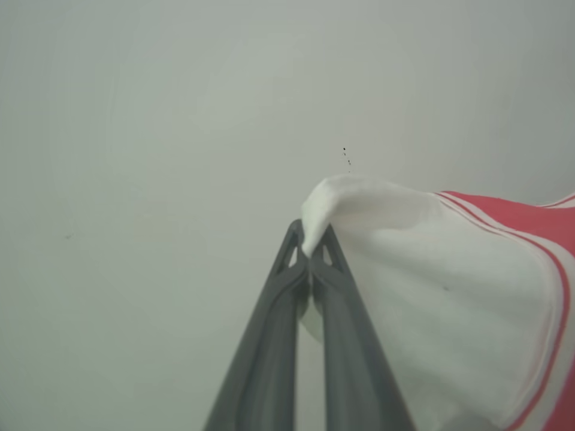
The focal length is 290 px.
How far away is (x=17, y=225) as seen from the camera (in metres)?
0.487

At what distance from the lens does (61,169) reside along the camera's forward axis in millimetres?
488

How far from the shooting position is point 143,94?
0.489 meters

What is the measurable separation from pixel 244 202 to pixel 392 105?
1.060ft

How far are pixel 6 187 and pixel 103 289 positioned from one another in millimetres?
211

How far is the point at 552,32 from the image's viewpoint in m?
0.514

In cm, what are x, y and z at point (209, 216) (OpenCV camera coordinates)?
(-13.1, 0.2, 52.6)

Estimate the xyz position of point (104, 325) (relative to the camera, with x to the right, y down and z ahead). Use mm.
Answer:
(-305, 184, 529)

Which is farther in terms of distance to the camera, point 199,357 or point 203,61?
point 199,357

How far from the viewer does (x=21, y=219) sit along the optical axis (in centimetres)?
48.7

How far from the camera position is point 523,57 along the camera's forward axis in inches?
20.69

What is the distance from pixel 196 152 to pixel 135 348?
1.156ft

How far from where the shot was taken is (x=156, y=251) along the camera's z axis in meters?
0.526

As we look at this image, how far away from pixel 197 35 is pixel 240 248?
0.359 m

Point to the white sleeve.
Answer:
[450, 287]

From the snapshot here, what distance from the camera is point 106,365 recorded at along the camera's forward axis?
0.538 meters
